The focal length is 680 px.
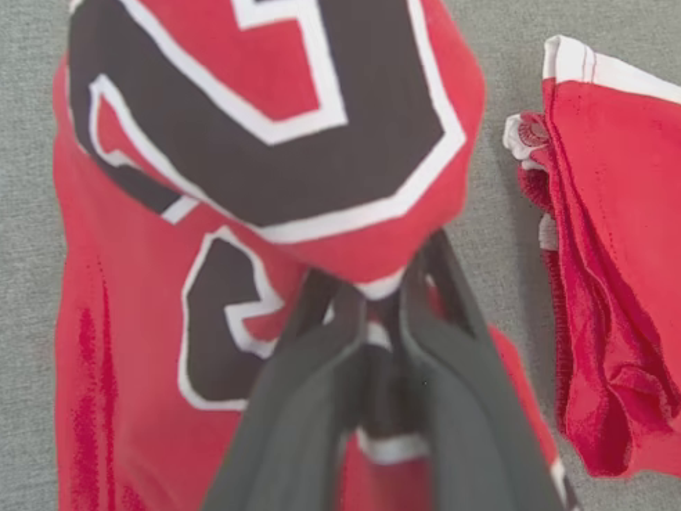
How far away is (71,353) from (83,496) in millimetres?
48

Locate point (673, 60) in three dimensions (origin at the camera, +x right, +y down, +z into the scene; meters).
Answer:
(0.166, -0.098, 0.320)

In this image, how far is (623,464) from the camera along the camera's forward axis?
225 mm

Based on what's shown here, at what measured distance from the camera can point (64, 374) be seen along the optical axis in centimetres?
24.7

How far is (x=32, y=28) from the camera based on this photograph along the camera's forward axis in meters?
0.284

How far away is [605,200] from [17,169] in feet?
0.716

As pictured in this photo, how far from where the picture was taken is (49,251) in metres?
0.259

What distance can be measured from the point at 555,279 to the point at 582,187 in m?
0.054

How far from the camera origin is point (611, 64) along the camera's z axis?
0.259 meters

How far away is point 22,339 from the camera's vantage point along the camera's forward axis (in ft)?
0.824

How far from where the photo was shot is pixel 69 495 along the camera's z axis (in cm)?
23.9

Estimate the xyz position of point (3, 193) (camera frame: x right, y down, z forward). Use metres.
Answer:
(-0.124, -0.024, 0.263)

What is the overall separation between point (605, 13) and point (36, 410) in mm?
305

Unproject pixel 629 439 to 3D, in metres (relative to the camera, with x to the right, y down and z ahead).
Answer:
(0.097, 0.062, 0.223)

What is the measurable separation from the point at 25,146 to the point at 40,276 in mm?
52

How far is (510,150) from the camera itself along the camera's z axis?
0.898 feet

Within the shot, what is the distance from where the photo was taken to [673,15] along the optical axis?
13.00 inches
